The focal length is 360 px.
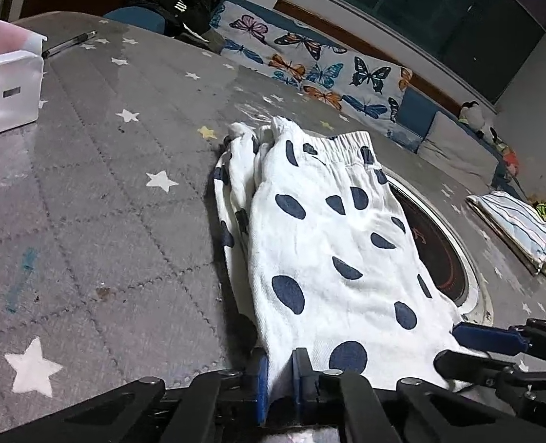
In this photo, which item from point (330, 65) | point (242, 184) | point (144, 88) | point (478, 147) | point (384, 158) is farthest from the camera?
point (478, 147)

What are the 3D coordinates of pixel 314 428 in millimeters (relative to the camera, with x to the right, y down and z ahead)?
(20, 97, 151)

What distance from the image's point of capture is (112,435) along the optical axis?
0.194ft

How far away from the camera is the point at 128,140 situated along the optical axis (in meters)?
0.268

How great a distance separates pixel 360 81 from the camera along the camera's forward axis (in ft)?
6.082

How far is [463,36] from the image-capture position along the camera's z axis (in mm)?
2421

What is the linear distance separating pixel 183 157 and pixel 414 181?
389 mm

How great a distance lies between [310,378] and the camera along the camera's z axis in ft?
0.362

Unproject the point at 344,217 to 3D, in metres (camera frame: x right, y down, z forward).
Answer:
(0.051, -0.003, 0.257)

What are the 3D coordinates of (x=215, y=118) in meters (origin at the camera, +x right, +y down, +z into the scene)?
(-0.060, -0.110, 0.370)

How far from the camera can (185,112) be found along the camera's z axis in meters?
0.351

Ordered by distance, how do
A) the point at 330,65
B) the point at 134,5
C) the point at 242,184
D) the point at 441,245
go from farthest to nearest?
the point at 330,65 → the point at 134,5 → the point at 441,245 → the point at 242,184

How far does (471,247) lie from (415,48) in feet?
8.123

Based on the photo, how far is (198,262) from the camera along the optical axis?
0.669ft

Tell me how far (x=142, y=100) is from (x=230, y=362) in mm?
276

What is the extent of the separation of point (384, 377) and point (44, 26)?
24.04 inches

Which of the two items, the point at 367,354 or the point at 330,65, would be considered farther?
the point at 330,65

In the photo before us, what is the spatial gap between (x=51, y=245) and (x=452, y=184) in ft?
2.347

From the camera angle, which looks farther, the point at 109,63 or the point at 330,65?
the point at 330,65

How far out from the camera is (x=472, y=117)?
6.928 ft

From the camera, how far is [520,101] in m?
2.402

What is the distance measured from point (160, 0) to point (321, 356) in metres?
1.675
